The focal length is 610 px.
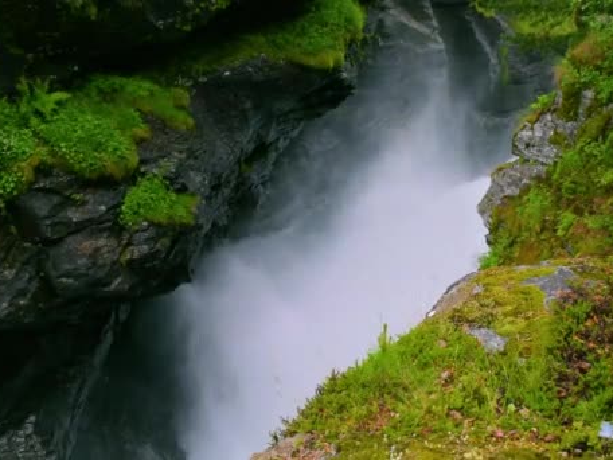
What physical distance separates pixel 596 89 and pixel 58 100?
24.8 ft

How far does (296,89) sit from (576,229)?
642cm

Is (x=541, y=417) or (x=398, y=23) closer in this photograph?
(x=541, y=417)

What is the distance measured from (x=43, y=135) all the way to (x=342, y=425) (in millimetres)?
6868

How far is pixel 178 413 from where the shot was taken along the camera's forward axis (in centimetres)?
1571

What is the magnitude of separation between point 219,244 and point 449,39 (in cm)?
1103

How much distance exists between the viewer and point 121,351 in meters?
15.3

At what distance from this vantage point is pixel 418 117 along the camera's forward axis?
21.3 m

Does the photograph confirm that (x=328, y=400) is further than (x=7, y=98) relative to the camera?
No

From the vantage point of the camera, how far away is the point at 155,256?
959cm

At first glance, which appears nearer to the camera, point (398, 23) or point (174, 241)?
point (174, 241)

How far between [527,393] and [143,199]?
22.8ft

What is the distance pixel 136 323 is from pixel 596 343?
12954 millimetres

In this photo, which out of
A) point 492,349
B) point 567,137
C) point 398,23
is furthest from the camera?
point 398,23

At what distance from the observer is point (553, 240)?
311 inches

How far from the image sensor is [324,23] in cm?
1233

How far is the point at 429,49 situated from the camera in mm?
19744

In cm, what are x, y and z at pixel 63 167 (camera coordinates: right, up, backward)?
(-352, 91, -896)

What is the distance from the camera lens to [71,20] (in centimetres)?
912

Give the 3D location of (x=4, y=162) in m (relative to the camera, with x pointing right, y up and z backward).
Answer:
(-4.20, 0.95, -8.63)

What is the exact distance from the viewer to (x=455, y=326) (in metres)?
4.81

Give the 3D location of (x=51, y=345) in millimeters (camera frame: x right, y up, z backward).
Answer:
(-4656, -2102, -11298)

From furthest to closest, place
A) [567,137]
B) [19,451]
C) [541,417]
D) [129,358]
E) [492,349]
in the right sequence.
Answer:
[129,358]
[19,451]
[567,137]
[492,349]
[541,417]
